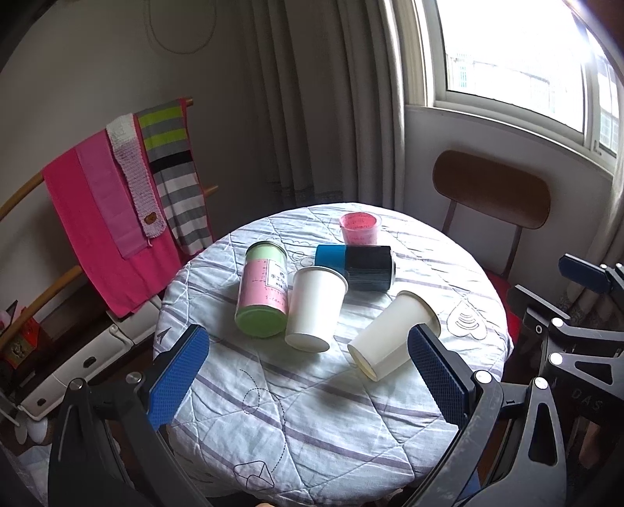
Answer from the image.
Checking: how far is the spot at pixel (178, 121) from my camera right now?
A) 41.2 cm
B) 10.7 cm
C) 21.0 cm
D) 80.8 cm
D)
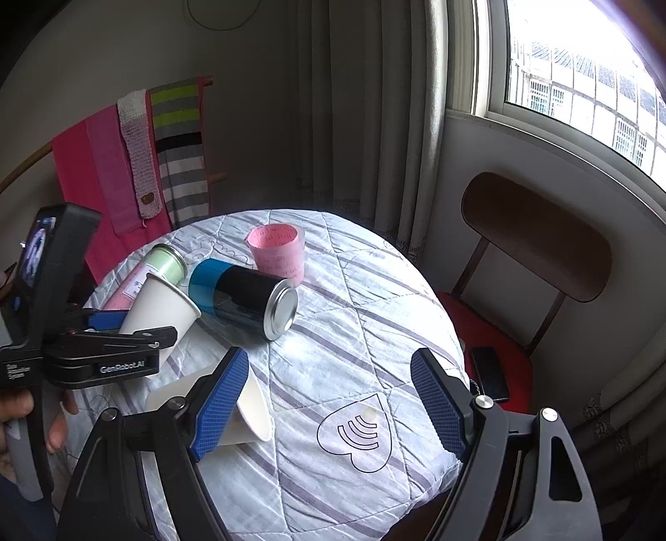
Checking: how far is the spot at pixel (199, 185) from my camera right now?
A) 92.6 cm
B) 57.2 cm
A)
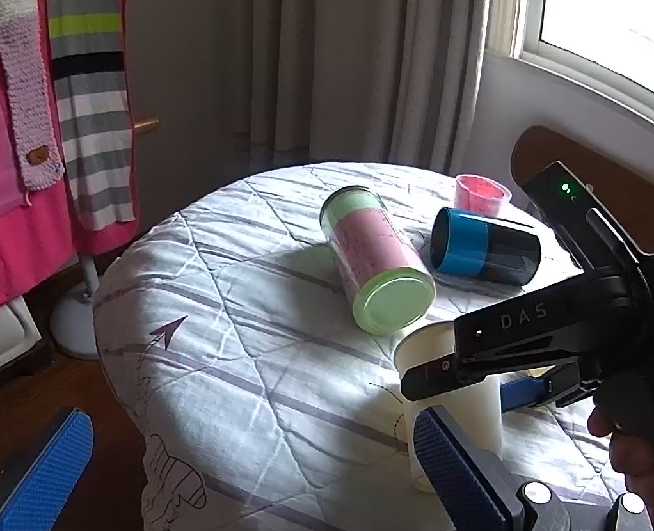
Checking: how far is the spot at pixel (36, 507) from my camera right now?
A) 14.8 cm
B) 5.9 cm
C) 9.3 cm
B)
